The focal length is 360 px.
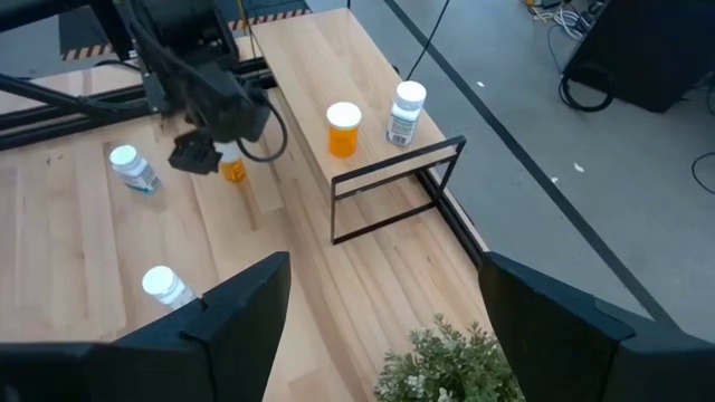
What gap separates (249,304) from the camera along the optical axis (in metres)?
0.07

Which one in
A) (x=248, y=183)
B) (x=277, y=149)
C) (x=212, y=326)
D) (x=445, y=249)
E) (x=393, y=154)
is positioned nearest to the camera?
(x=212, y=326)

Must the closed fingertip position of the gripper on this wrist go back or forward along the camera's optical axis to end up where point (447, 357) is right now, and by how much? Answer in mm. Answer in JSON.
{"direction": "forward", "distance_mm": 265}

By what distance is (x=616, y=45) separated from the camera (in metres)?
1.93

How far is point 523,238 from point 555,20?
184.6 cm

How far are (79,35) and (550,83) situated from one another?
2.83 meters

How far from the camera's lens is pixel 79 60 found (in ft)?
6.61

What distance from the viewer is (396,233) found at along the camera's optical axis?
0.63 metres

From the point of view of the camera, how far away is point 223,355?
0.06m

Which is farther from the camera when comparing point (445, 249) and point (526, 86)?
point (526, 86)

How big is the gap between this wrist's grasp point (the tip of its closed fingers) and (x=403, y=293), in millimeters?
485

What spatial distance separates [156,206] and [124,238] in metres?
0.07

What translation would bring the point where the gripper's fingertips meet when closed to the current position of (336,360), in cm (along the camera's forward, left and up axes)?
(40.6, 3.6, -20.5)

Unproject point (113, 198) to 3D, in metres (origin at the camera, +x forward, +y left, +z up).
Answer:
(0.623, 0.417, 0.008)

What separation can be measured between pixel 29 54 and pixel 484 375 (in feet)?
9.03

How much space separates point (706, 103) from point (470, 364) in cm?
283.4

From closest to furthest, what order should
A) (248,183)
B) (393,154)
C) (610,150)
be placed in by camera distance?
1. (393,154)
2. (248,183)
3. (610,150)

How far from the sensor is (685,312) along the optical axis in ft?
4.87

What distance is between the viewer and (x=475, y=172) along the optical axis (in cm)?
178.8

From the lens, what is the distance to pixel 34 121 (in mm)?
683

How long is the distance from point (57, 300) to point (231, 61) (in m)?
0.44

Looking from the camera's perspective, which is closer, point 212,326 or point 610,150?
point 212,326

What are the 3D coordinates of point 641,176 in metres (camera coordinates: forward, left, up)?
(1.854, -1.482, 0.135)

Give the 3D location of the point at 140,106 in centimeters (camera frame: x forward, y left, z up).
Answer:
(71.2, 42.3, 19.1)

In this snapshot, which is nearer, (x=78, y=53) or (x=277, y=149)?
(x=277, y=149)

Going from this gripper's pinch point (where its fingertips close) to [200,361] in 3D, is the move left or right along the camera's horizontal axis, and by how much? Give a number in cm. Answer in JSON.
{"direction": "left", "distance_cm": 3.5}

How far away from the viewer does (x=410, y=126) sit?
1.635ft
